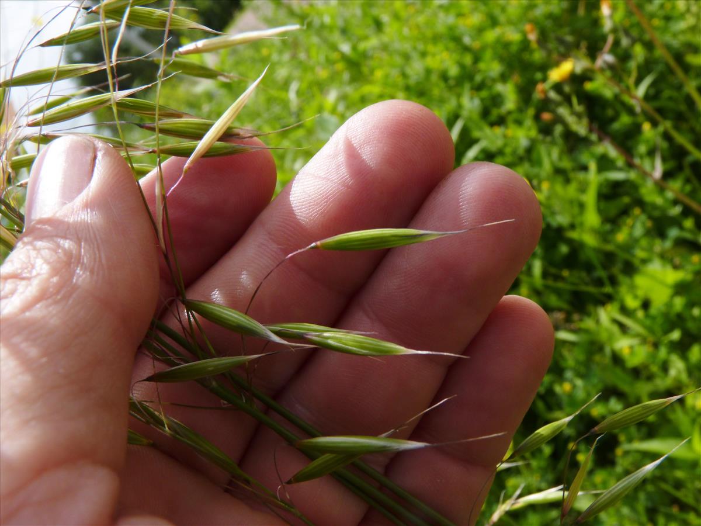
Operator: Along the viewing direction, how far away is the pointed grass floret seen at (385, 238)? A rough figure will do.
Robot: Looks like 15 centimeters.
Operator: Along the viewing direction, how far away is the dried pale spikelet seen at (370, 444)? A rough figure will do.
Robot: Looks like 15 centimeters.
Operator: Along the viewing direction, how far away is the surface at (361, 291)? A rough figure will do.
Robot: Looks like 19 centimeters.
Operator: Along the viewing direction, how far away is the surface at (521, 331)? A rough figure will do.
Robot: Looks like 19 centimeters.
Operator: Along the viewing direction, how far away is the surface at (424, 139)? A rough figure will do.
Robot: Looks like 18 centimeters.
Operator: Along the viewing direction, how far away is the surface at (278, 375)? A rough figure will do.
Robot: Looks like 19 centimeters.
